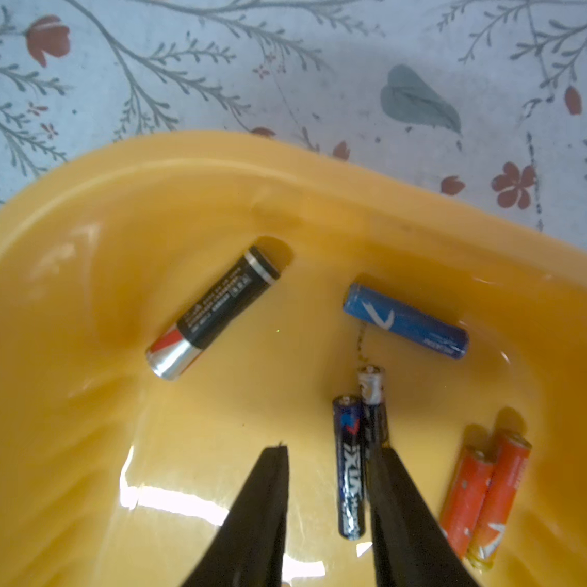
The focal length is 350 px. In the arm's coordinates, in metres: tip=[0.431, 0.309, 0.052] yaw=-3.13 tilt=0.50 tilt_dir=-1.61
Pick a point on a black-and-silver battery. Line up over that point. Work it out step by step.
Black-and-silver battery: at (212, 311)
Going straight down, the gripper lands at: (326, 424)
Gap right in the picture: about -0.038 m
Gap up in the picture: about 0.038 m
Picture right, in the arm's axes = (cos(yaw), sin(yaw)) = (cos(-3.13), sin(-3.13)) = (-1.000, -0.012)
Picture up, in the arm's axes = (-sin(yaw), cos(yaw)) = (0.012, -1.000)
Move = gap right * picture right + gap up * picture up = -0.038 * (-1.000, -0.012) + 0.038 * (0.012, -1.000) = (0.038, -0.038) m
Target = tip + move = (0.431, 0.309) + (0.038, -0.038) = (0.469, 0.271) m
Length of the move = sqrt(0.038^2 + (-0.038)^2) = 0.054 m
Lined up before the move (within 0.02 m)? 0.054 >= 0.02, so no
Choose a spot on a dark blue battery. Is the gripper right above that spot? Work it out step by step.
Dark blue battery: at (349, 467)
Going straight down, the gripper lands at: (326, 424)
Gap right in the picture: about 0.008 m
Gap up in the picture: about -0.009 m
Picture right, in the arm's axes = (cos(yaw), sin(yaw)) = (cos(-3.13), sin(-3.13)) = (-1.000, -0.012)
Picture up, in the arm's axes = (-sin(yaw), cos(yaw)) = (0.012, -1.000)
Move = gap right * picture right + gap up * picture up = 0.008 * (-1.000, -0.012) + (-0.009) * (0.012, -1.000) = (-0.008, 0.009) m
Target = tip + move = (0.431, 0.309) + (-0.008, 0.009) = (0.423, 0.318) m
Length of the move = sqrt((-0.008)^2 + 0.009^2) = 0.012 m
Lined up (within 0.02 m)? 0.012 < 0.02, so yes
